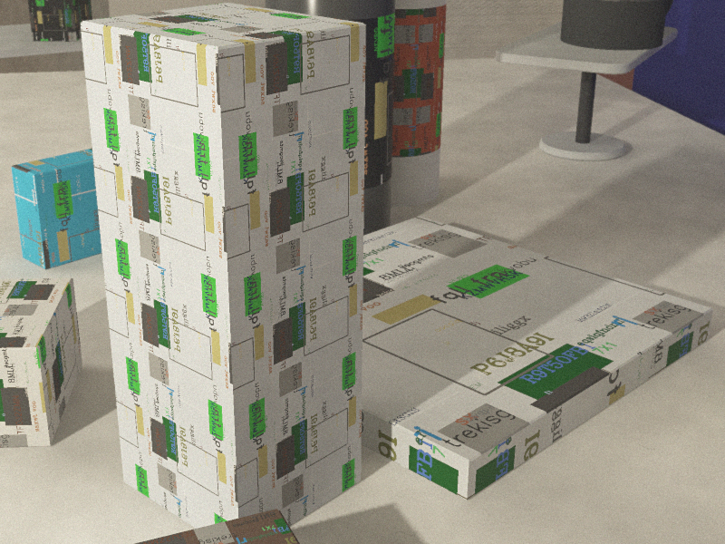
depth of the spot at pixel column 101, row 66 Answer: The depth is 365 mm.
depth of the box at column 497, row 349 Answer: The depth is 519 mm.
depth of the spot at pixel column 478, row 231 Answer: The depth is 739 mm.
